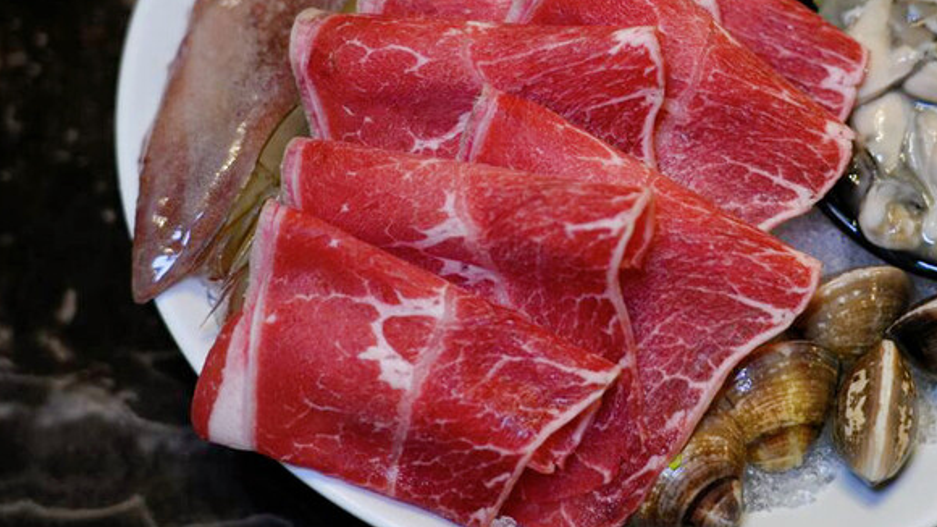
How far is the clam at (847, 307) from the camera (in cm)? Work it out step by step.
Edge pixels: (891, 266), (835, 357)
Actual size ≈ 3.1 cm
Apparent size = √((891 − 835)² + (357 − 266)²) = 107 px
Focal length ≈ 1940 px
Depth = focal length × actual size / apparent size = 1940 × 3.1 / 107 = 56.2 cm
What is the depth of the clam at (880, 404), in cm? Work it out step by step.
Edge pixels: (882, 339), (882, 487)
Actual size ≈ 4.2 cm
Apparent size = 487 − 339 = 148 px
Depth = focal length × actual size / apparent size = 1940 × 4.2 / 148 = 55.1 cm
